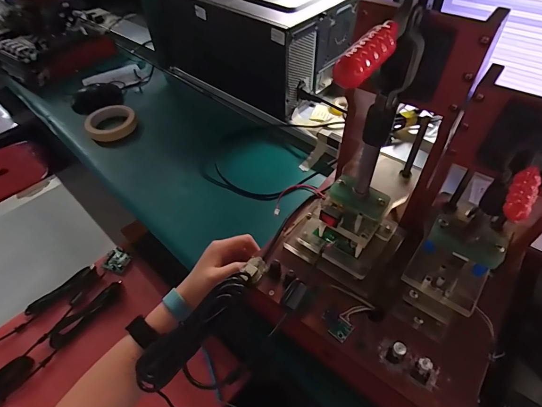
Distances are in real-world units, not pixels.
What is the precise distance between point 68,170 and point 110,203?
6.18 inches

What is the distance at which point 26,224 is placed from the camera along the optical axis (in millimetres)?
826

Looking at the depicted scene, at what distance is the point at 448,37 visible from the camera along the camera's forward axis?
0.253 m

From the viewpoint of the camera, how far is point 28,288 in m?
0.886

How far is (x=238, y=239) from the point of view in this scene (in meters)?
0.417

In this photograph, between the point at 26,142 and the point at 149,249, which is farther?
the point at 26,142

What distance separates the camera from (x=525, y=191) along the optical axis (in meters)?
0.201

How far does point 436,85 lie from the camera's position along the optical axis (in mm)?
277

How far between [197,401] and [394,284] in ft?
1.219

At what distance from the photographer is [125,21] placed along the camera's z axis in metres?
1.035

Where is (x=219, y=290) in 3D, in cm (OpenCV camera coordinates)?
(-5.5, 9.1, 34.7)

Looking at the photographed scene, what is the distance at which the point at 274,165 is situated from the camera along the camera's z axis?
61.1cm

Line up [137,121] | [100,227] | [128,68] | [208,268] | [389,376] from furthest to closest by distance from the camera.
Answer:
[100,227], [128,68], [137,121], [208,268], [389,376]

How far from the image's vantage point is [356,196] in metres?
0.355

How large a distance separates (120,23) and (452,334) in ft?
3.844

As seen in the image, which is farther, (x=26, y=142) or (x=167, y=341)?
(x=26, y=142)

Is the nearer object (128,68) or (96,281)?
(96,281)

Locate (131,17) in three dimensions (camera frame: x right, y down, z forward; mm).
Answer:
(-449, -598, 1049)

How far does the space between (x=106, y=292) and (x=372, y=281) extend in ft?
1.792

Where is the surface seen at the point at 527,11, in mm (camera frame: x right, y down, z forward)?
(342, -256, 442)

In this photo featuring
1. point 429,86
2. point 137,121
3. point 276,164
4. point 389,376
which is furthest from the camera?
point 137,121

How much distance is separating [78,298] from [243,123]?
492 millimetres

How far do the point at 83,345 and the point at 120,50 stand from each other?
0.742 meters
